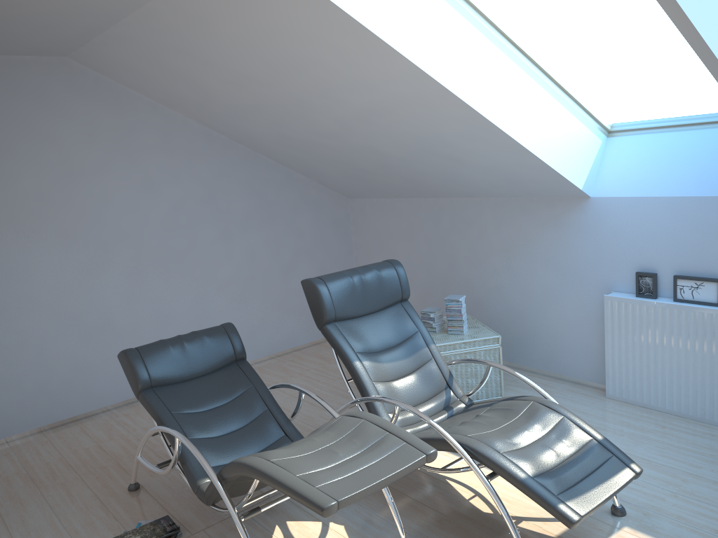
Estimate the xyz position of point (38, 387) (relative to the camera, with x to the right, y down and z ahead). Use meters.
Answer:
(-2.57, 0.95, 5.00)

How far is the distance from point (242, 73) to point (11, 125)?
1931mm

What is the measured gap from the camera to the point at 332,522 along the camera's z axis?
3.41 m

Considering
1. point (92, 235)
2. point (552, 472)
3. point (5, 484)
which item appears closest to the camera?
point (552, 472)

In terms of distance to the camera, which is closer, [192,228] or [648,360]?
[648,360]

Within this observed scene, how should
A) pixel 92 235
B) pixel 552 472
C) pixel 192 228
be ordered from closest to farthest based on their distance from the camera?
1. pixel 552 472
2. pixel 92 235
3. pixel 192 228

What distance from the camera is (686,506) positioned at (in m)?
3.27

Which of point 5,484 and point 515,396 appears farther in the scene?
point 5,484

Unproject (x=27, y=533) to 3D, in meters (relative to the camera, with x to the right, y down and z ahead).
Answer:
(-1.91, 1.53, 3.59)

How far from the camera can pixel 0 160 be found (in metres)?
4.70

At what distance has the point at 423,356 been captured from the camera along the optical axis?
395 cm

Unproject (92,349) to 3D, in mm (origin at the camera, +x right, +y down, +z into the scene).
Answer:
(-2248, 682, 5239)

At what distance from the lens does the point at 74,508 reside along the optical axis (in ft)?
12.5

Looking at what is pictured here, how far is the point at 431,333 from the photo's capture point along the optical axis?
16.4 feet

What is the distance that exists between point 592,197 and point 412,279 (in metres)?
2.15

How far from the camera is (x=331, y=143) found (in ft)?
16.9

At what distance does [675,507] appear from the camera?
10.7 feet

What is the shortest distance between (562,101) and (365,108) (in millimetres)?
1367

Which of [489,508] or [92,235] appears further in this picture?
[92,235]

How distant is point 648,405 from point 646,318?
65 centimetres

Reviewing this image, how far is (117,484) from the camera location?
4.06m

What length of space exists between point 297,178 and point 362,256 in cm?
113

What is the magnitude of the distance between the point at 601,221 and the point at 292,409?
2797 mm
